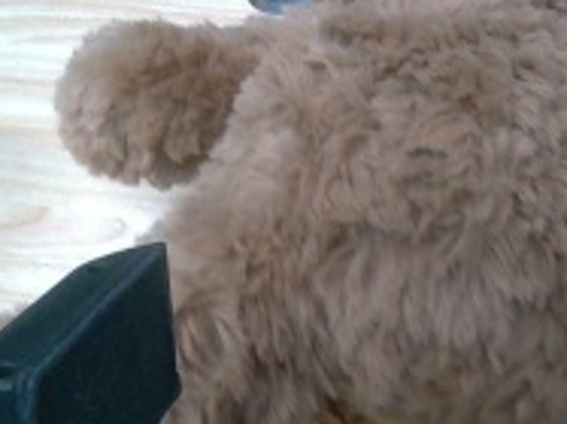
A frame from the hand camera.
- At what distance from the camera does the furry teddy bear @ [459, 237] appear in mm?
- It's about 141 mm away.
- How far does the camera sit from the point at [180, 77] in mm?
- Maybe 200 mm.
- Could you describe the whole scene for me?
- A fluffy light brown plush toy, which looks like a teddy bear, fills most of the view, with a rounded limb or ear sticking out at the upper left. It lies on a pale surface with a wood-grain look. A dark gripper finger reaches in from the lower left corner.
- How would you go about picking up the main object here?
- Close the gripper gently around the part that sticks out, taking care not to pull at the fur.
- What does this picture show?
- It shows a close-up of a shaggy, light brown stuffed toy on a pale wood-grain surface, with a dark gripper finger beside it.
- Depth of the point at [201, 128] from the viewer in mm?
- The camera is 202 mm from the point at [201, 128].
